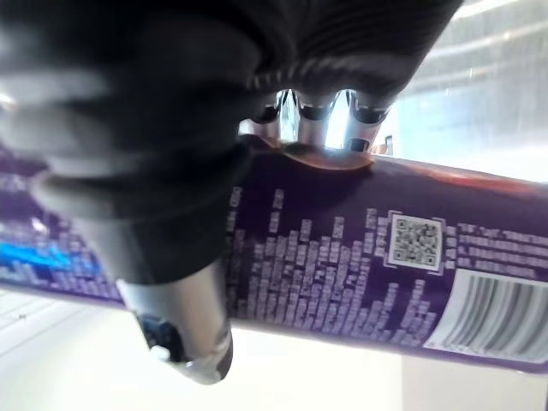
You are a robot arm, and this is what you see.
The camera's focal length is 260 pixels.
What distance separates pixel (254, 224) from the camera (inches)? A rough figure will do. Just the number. 3
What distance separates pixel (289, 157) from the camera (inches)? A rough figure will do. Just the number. 4
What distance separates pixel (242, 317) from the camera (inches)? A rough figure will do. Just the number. 4
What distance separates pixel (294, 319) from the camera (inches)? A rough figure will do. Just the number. 3
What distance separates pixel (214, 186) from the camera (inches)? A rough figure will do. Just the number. 2
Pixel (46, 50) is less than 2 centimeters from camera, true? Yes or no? No.
